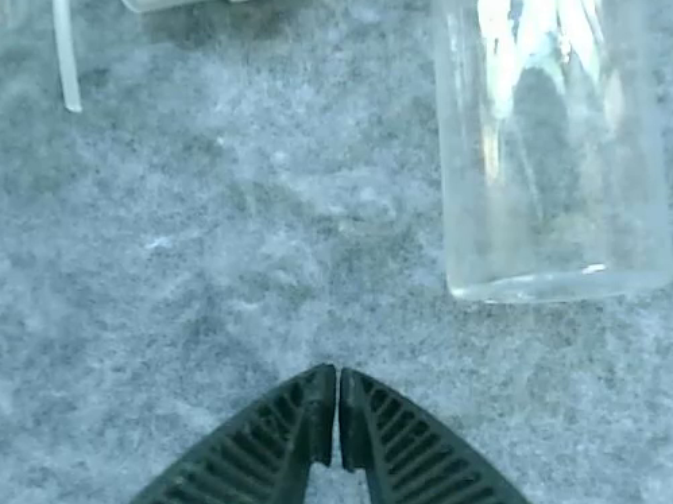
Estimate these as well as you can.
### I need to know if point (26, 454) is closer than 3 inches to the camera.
No

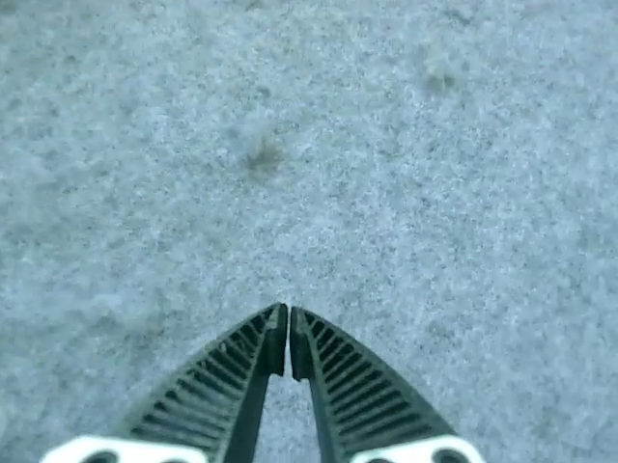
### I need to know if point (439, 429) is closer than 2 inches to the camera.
No

